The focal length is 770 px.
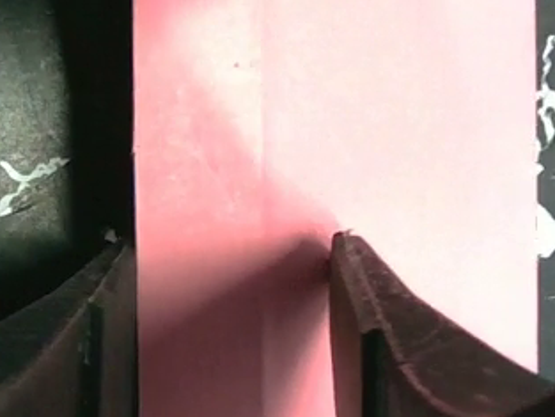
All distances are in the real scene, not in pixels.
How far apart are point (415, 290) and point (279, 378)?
3.8cm

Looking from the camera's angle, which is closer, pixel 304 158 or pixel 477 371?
pixel 477 371

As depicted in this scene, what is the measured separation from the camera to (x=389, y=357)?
86 mm

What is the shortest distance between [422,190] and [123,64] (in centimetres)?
6.9

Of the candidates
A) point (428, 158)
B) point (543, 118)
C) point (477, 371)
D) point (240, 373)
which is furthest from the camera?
point (543, 118)

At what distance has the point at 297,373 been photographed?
15.2 centimetres

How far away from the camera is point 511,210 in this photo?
183 mm

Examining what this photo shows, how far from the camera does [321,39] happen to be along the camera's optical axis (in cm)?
15.0

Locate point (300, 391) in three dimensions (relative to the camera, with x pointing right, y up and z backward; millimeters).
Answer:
(5, -35, -153)

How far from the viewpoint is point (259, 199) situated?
0.144 m

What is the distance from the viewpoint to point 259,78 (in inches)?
5.60

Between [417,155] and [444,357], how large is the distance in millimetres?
87

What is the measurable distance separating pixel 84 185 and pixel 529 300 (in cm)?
11.0

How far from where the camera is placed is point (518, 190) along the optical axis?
0.605 feet

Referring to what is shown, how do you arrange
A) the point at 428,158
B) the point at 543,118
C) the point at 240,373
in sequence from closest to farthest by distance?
1. the point at 240,373
2. the point at 428,158
3. the point at 543,118

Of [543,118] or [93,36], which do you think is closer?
[93,36]

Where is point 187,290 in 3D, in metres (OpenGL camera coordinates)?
(-0.016, -0.014, -0.137)

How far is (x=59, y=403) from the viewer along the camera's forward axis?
0.072 meters

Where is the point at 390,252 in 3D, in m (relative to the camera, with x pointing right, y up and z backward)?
(0.024, -0.009, -0.164)

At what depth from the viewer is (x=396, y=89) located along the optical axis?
16.2cm

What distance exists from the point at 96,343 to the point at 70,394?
1.5cm

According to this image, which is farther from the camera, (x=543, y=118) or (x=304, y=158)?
(x=543, y=118)

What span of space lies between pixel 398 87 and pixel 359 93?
11mm
